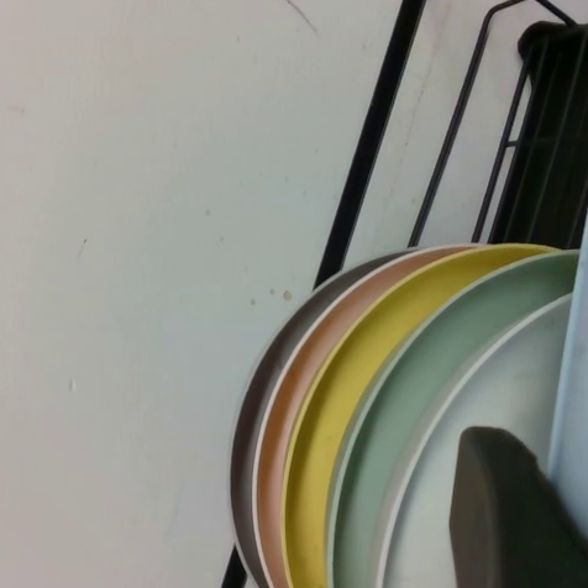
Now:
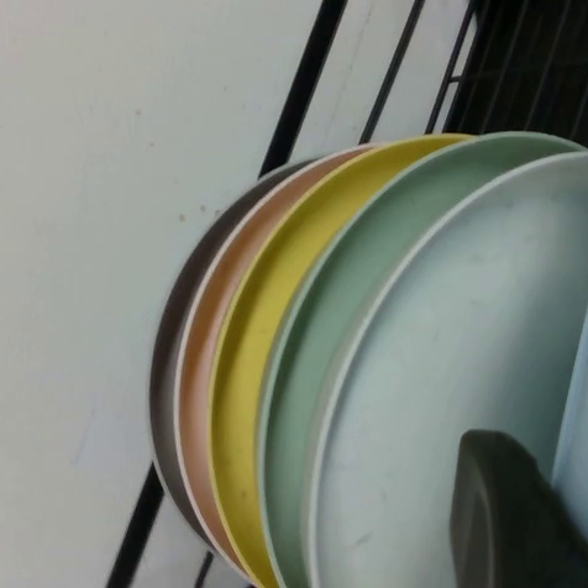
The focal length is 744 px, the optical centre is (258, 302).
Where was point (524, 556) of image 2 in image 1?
on the gripper
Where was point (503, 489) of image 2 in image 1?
on the gripper
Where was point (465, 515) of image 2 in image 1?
on the gripper
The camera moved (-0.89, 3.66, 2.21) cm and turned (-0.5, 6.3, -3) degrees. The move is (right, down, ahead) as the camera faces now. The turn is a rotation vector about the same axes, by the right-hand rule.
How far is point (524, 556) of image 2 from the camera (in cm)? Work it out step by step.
Same point in image 1: it moves with the camera, so can't triangulate
Depth by eye ≈ 7.8 cm
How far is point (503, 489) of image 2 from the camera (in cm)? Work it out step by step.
Same point in image 1: it moves with the camera, so can't triangulate
Depth by eye ≈ 9.2 cm
